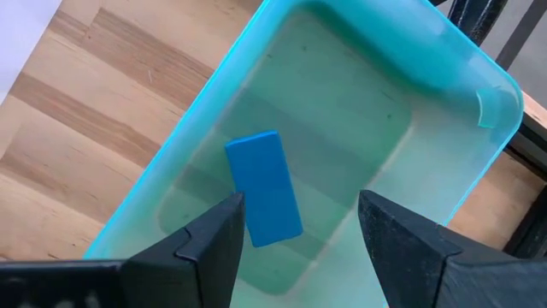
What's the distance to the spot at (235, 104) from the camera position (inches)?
Somewhere near 7.0 inches.
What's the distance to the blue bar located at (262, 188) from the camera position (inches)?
Somewhere near 6.0 inches.
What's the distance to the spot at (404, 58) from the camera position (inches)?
Somewhere near 6.6 inches.
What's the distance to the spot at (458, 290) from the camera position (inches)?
Somewhere near 2.2 inches.
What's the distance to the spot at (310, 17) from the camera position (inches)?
Somewhere near 7.0 inches.
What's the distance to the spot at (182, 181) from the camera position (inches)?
Somewhere near 7.1 inches.
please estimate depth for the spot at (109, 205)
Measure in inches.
That's 6.9 inches.
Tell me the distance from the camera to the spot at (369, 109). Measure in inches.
I'd say 7.5 inches.
